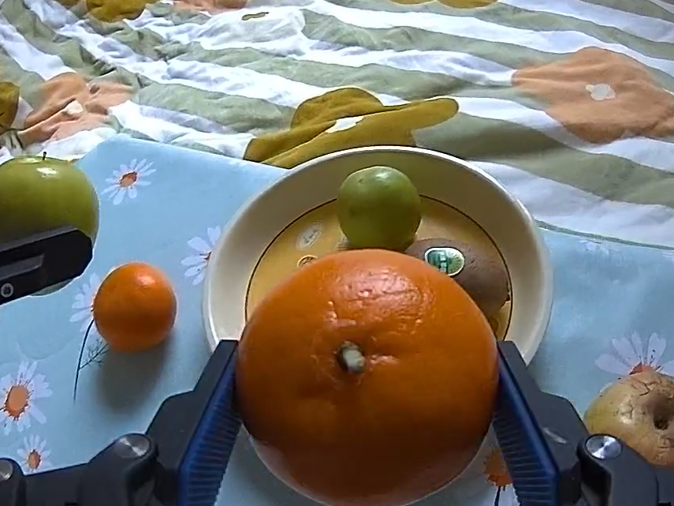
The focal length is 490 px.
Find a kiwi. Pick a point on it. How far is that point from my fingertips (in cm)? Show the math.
Where the fingertips would meet: at (367, 363), depth ≈ 12.9 cm
Kiwi: at (478, 269), depth ≈ 25.3 cm
Ahead = object depth − fingertip depth = 25.3 − 12.9 = 12.4 cm
Right of the fingertips ≈ 6.0 cm
Down from the fingertips ≈ -1.5 cm
Total distance = √(ahead² + right² + down²) = √(12.4² + 6.0² + (-1.5)²) = 13.9 cm
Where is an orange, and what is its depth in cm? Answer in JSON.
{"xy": [368, 361], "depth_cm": 8.8}
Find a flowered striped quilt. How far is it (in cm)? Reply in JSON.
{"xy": [618, 105], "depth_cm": 65.2}
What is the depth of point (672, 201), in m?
0.54
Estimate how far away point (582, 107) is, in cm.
65.5
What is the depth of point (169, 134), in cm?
75.6
